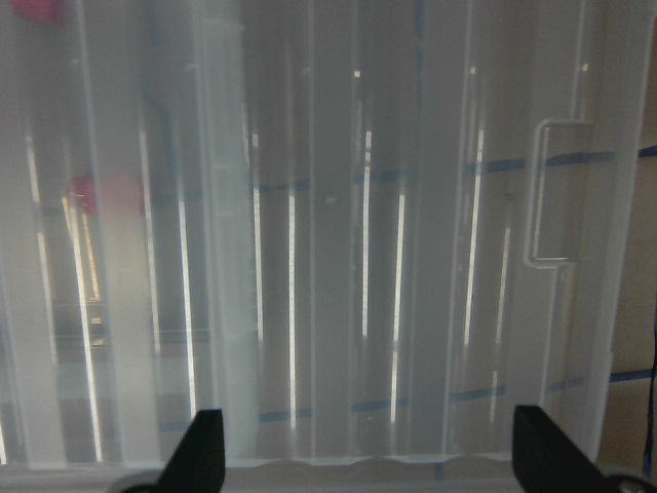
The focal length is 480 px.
Query: Tell me which of point [23, 224] and point [581, 422] is more distant from the lens.
Result: point [581, 422]
Query: Less than 1.1 m between the lens and point [364, 302]?
Result: Yes.
Query: the camera and point [102, 369] less than 0.2 m apart?
Result: No.
